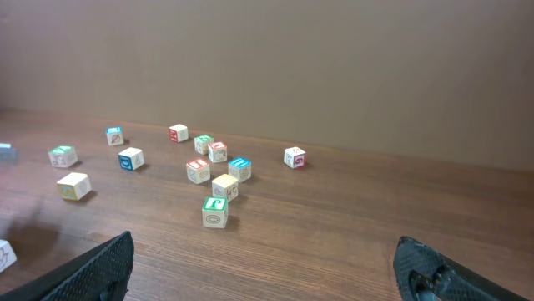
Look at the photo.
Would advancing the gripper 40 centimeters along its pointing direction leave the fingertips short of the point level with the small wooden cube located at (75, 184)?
no

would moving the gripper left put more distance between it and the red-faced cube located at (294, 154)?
yes

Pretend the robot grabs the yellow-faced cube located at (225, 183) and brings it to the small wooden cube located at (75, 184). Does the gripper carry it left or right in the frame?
left

